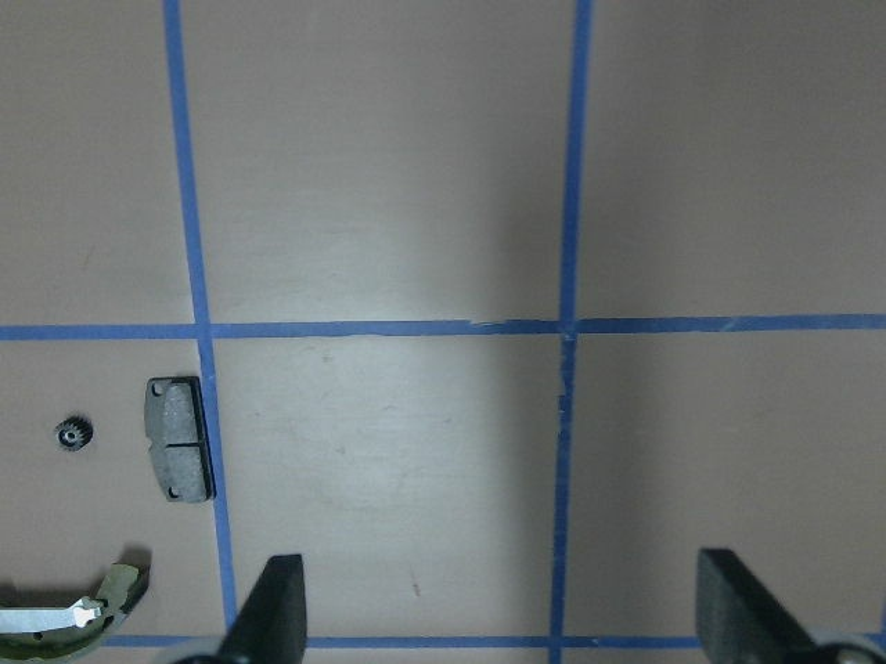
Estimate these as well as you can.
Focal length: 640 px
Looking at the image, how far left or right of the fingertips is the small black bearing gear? Left 29 cm
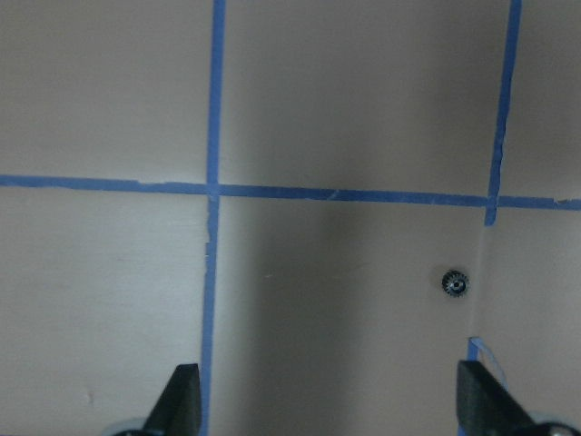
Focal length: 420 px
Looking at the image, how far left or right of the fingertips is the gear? Right 12 cm
